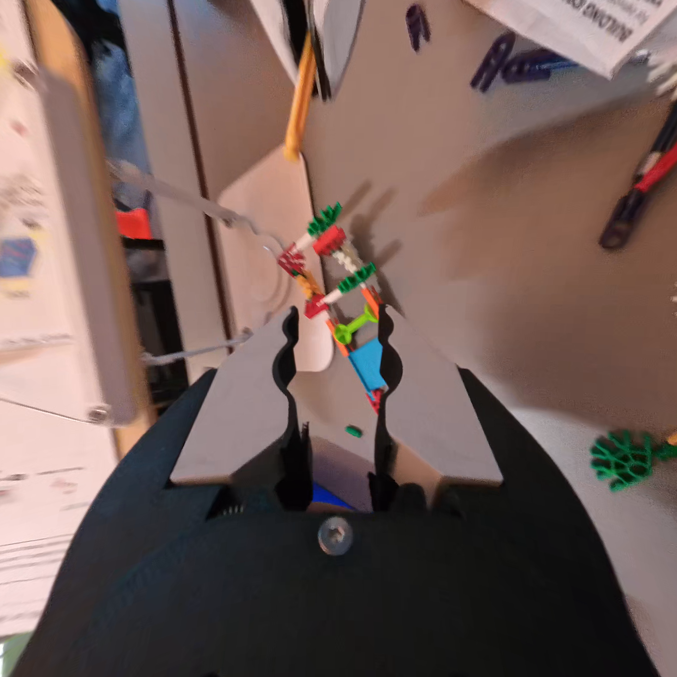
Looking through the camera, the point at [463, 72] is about 17.3 cm away.
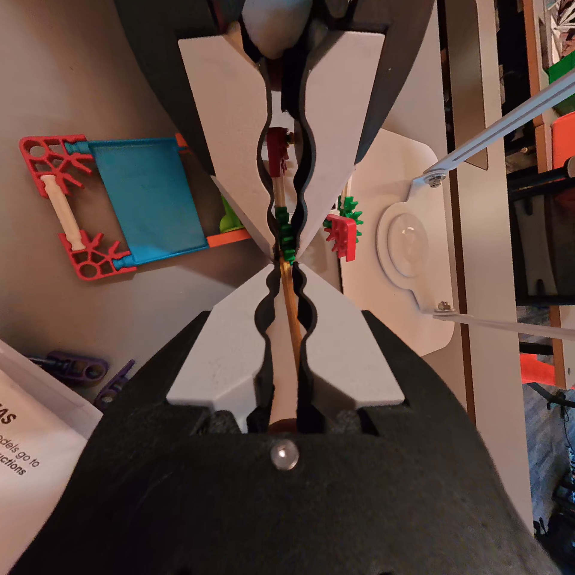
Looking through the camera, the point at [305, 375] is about 7.6 cm away.
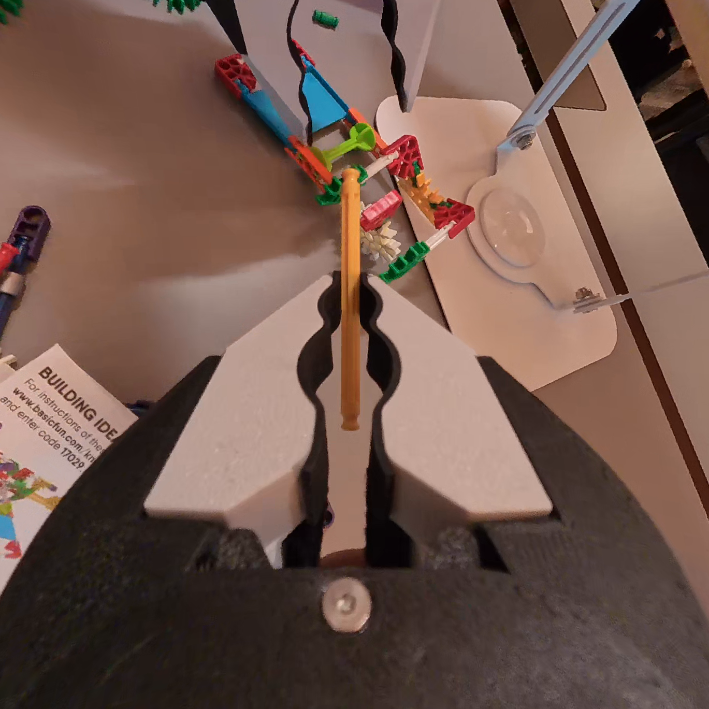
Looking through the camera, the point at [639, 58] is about 158.1 cm away.
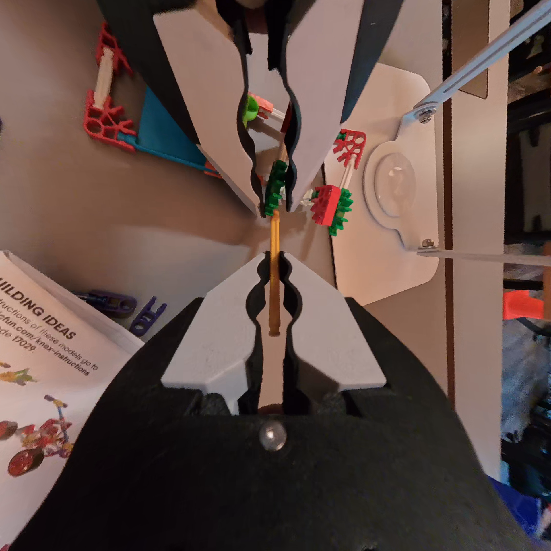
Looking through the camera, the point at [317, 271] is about 20.9 cm away.
